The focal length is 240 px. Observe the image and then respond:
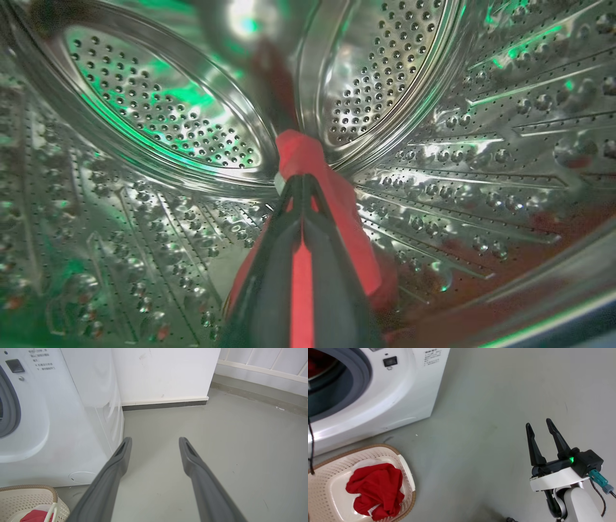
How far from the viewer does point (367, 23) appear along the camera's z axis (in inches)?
11.47
